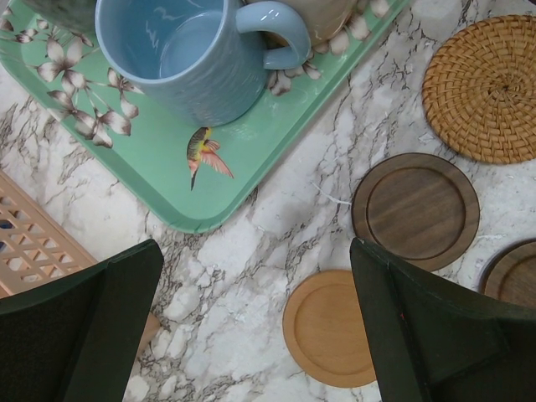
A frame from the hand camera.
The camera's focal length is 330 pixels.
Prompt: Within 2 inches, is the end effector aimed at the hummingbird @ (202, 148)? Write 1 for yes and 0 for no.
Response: 0

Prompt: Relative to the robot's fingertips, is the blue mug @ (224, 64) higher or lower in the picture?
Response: higher

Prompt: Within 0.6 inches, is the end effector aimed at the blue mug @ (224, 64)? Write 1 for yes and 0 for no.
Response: 0

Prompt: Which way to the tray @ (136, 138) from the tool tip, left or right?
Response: left

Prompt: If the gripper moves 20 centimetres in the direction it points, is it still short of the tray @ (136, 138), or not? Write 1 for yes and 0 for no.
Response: 0

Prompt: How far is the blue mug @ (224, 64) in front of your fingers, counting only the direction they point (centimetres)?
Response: 12.2 centimetres

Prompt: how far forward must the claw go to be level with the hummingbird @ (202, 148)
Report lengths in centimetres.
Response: 13.8 centimetres

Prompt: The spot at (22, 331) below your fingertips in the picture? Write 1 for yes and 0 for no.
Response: 1

